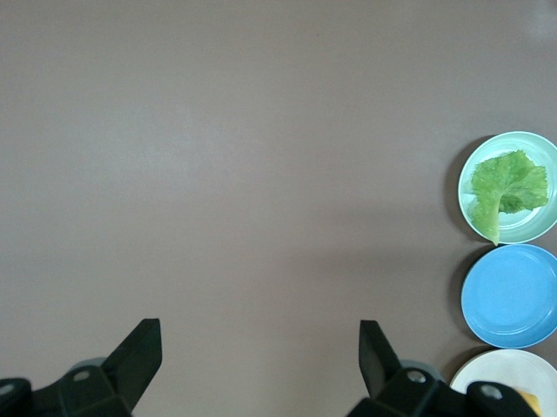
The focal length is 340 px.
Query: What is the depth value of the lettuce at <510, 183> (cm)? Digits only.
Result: 58.9
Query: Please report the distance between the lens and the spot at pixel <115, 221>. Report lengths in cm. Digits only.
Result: 61.8
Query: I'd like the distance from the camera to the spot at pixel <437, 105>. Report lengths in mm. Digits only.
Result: 599
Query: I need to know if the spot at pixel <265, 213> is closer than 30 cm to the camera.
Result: no
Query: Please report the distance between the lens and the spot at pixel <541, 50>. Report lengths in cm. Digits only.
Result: 59.0
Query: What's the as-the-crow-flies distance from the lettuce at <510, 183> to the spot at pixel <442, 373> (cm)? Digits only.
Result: 37.9
